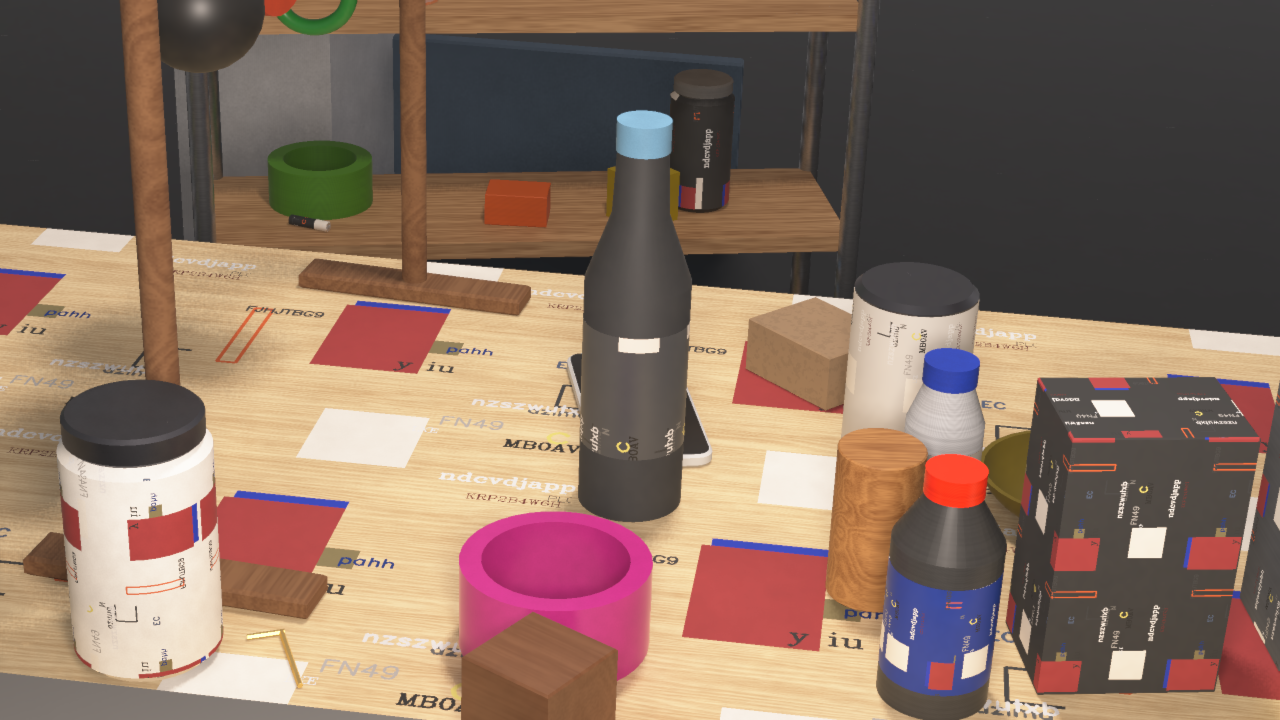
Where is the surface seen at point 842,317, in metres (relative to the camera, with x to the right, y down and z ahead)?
(0.132, -0.028, 1.397)

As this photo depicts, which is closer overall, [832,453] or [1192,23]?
[832,453]

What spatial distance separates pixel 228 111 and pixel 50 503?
6.496 ft

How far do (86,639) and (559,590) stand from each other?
0.246m

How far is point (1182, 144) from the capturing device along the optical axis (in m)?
3.997

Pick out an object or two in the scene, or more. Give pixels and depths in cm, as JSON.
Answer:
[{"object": "cylinder", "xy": [870, 511], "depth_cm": 111.6}, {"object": "box", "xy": [1129, 534], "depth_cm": 104.0}]

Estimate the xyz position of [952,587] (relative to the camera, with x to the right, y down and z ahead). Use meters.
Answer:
(0.149, 0.108, 1.020)

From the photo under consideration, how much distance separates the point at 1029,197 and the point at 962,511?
9.084 ft

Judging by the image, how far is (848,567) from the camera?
113.5 centimetres

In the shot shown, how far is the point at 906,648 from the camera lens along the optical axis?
1.043m

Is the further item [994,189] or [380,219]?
[994,189]

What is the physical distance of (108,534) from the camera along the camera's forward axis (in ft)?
3.333

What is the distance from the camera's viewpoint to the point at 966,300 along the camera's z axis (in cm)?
124.9

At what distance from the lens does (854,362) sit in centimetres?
127.5

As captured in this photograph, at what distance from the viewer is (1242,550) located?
1.217 m

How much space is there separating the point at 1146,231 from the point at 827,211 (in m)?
1.468

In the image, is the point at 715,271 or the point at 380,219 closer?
the point at 380,219

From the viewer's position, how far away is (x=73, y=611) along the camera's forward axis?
105.5cm
